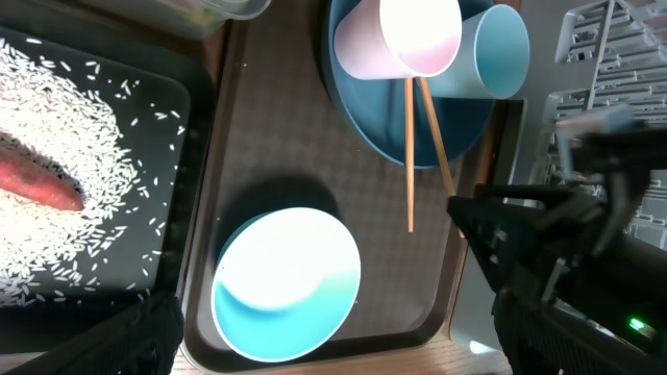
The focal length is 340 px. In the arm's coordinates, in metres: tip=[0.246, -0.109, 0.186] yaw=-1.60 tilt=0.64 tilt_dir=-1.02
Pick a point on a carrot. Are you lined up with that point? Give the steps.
Carrot: pixel (28, 181)
Where the gripper would land, going straight down: (203, 206)
Gap right in the picture ≈ -0.095 m
Gap up in the picture ≈ 0.024 m
Picture right, in the arm's axes = (cos(yaw), sin(yaw)) = (cos(-1.60), sin(-1.60)) = (-0.029, -1.000)
Picture up, in the arm's axes = (-sin(yaw), cos(yaw)) = (1.000, -0.029)
Move = gap right × picture right + gap up × picture up = -0.095 × (-0.029, -1.000) + 0.024 × (1.000, -0.029) = (0.027, 0.094) m
New position = tip + move = (0.246, -0.109) + (0.027, 0.094) = (0.273, -0.015) m
Length of the move = √(0.027² + 0.094²) = 0.098 m
Lined up (within 0.02 m)? 0.098 ≥ 0.02, so no
